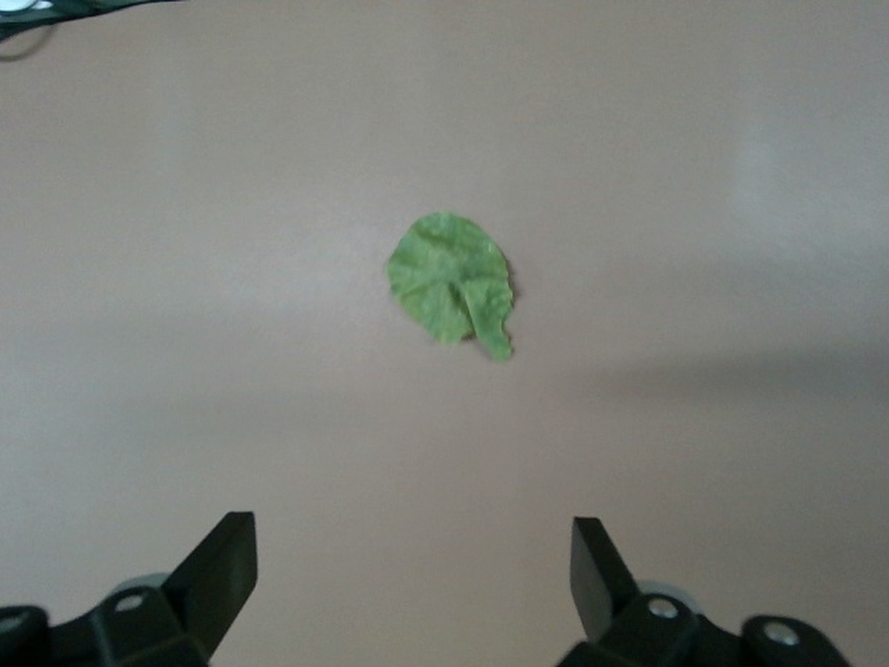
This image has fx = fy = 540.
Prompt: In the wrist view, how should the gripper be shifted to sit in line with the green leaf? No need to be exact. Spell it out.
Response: Right: one centimetre; up: ten centimetres

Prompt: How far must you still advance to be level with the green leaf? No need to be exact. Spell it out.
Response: Thirty-two centimetres

